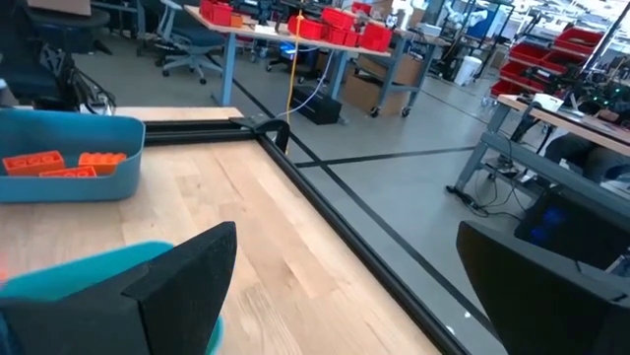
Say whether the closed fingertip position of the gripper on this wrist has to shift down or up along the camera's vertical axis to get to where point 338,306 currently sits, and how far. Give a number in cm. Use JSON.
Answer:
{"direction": "down", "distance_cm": 14.6}

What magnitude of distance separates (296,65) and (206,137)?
439.3 centimetres

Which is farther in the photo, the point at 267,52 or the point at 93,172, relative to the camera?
the point at 267,52

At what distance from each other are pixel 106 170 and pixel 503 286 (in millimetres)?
553

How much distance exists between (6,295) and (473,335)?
5.485 ft

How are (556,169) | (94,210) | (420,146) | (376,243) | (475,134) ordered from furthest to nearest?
(475,134) > (420,146) > (556,169) > (376,243) > (94,210)

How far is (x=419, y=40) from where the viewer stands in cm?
350.2

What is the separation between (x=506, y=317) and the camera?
0.08 metres

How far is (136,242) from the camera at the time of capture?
0.42 metres

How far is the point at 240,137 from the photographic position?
720 millimetres

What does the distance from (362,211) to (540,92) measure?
1.87 meters

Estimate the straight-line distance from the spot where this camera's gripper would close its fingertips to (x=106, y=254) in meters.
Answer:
0.29

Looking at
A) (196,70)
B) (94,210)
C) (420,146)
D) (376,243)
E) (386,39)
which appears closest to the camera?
(94,210)

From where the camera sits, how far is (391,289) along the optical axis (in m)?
0.45

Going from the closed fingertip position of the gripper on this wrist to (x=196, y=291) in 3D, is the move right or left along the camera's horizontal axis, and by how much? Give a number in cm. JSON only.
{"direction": "left", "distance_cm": 4.0}

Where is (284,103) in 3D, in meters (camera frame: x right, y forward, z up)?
(-0.352, 3.509, 0.835)

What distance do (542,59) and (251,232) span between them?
495.1cm

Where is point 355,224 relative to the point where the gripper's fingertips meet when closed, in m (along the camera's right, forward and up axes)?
(0.227, 1.856, -0.257)

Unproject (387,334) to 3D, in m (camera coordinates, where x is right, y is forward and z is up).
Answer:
(0.087, 0.396, -0.193)

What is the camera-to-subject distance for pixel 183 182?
547 mm

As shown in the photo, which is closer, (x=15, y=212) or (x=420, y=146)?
(x=15, y=212)

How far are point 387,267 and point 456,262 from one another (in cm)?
163.3

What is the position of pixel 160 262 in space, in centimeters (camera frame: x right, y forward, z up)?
(-3.6, 7.4, -1.9)

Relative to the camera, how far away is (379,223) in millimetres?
2040

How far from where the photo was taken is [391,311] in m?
0.43

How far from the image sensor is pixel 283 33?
8.726 ft

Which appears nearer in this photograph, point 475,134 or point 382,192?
point 382,192
